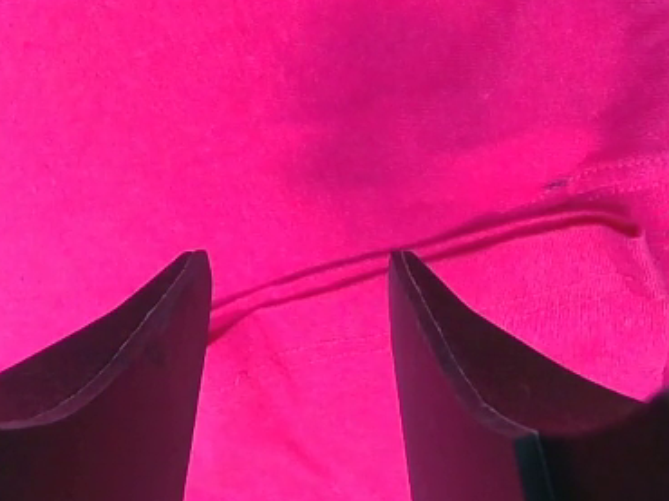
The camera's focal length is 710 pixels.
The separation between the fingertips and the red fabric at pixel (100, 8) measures 0.08 m.
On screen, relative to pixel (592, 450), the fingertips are higher.
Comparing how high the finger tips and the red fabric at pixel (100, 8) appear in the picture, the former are lower.
